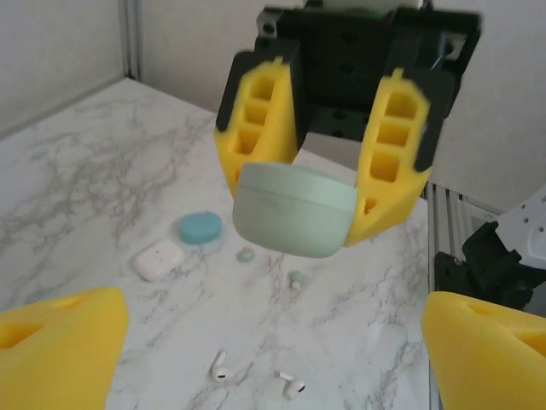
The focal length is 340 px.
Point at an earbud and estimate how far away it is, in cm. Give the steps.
Location: (294, 388)
Edges: (277, 371), (298, 393)
Apparent size = √((298 - 277)² + (393 - 371)²) = 30 px
Physical size ≈ 3.2 cm
Distance = focal length · physical size / apparent size = 340 · 3.2 / 30 = 36.3 cm
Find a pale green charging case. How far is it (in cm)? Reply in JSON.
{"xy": [293, 209], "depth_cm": 9.6}
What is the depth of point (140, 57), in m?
0.781
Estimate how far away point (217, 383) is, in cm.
35.0
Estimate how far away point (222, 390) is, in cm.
34.5
